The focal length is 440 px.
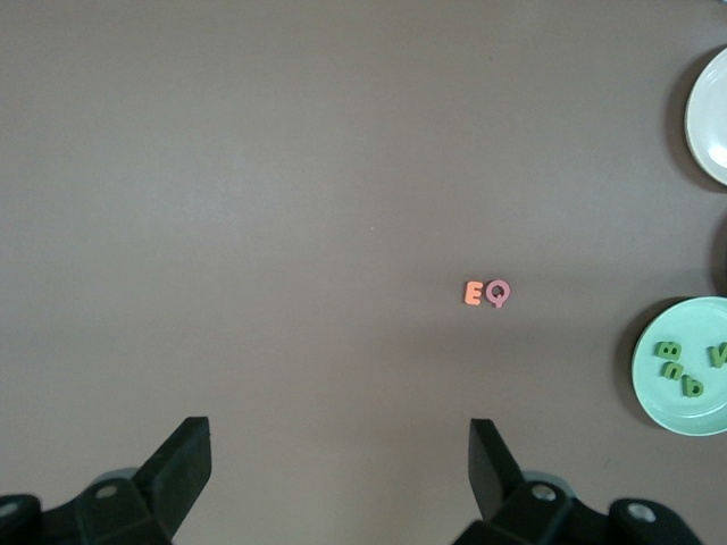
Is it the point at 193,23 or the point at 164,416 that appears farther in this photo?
the point at 164,416

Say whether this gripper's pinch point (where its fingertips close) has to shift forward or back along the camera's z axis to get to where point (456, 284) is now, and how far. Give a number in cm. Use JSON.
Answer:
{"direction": "forward", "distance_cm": 45.3}

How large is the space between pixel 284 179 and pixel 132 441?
1.439 feet

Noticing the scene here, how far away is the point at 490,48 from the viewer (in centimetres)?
58.6

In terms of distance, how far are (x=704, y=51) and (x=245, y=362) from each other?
2.487ft

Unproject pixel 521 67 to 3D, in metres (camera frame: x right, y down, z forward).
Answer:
(0.208, -0.283, 0.589)

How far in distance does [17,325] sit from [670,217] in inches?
36.70

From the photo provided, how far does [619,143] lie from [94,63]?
2.358 feet

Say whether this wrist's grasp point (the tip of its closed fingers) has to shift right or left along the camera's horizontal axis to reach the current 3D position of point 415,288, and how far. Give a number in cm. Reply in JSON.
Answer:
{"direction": "right", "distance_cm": 7.7}

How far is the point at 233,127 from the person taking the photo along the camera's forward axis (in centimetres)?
59.3

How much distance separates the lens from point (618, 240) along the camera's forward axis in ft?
2.011

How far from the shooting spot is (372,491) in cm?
64.8

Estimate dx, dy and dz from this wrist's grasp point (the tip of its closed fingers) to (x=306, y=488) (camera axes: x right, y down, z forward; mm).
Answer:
(-80, 250, 482)

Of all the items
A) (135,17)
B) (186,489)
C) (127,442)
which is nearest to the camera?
(186,489)

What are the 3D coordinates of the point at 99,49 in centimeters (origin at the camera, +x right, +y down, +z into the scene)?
(-35.7, -30.4, 58.2)

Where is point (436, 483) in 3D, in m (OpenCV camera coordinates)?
(0.103, 0.304, 0.647)

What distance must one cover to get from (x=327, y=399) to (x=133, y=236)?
354 mm

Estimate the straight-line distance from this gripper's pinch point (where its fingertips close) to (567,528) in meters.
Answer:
0.087

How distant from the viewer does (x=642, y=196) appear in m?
0.607

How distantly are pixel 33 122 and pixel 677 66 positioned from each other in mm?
874

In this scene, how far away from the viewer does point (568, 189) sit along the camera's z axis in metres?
0.605

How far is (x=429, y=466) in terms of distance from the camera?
64.4 centimetres

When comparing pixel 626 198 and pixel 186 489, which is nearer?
pixel 186 489

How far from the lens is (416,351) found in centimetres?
62.7

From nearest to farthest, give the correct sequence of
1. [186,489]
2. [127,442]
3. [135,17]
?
1. [186,489]
2. [135,17]
3. [127,442]

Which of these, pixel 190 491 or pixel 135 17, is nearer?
pixel 190 491

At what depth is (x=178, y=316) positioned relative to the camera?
0.618 meters
